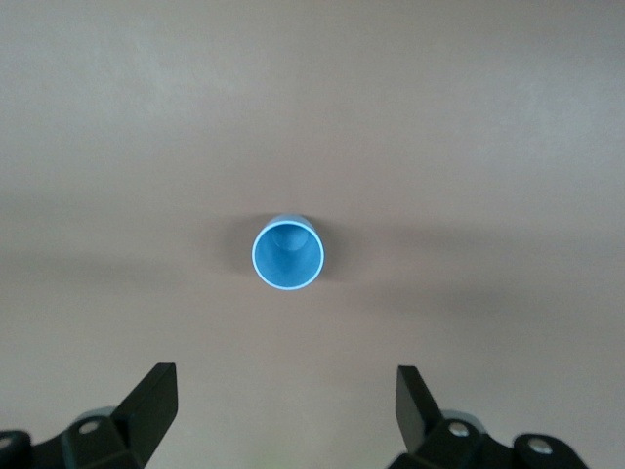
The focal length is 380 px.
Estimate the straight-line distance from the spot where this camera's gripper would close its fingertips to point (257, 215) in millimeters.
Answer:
360

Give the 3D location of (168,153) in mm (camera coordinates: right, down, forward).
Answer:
(-189, -106, 486)

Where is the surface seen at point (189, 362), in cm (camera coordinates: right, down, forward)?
(-18.7, 19.0, 56.2)

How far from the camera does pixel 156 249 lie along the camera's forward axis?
518 millimetres

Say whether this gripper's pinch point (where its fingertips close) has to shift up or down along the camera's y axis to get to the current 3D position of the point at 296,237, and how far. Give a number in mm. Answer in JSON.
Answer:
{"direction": "up", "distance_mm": 57}

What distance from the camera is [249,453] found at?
602mm

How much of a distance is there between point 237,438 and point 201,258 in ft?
0.986

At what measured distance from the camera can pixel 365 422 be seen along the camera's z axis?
58.7 cm

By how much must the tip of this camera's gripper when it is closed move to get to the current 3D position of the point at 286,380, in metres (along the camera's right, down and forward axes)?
(-0.032, 0.158, 0.405)

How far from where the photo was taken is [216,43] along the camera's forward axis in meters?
0.454

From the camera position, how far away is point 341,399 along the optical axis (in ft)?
1.892

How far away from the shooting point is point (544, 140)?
480 mm

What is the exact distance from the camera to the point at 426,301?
0.536 metres

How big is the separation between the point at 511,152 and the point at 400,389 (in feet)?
1.448

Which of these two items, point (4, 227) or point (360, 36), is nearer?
point (360, 36)

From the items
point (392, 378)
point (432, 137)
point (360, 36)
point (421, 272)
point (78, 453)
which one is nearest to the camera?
point (78, 453)

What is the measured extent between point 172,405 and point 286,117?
0.393 meters

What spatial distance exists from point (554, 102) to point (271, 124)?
355 mm

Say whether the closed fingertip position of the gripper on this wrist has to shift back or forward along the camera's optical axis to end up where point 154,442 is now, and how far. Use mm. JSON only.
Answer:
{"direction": "back", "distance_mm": 33}

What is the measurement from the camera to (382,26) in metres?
0.449

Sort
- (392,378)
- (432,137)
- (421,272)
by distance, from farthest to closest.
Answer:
(392,378) → (421,272) → (432,137)

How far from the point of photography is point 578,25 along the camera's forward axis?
0.448m

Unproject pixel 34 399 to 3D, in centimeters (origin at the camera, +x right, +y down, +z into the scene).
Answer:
(-43.2, 25.1, 57.7)

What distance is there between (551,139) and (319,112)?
0.979 feet

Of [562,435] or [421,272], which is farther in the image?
[562,435]

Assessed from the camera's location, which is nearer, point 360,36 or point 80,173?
point 360,36

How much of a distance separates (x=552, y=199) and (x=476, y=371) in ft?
0.887
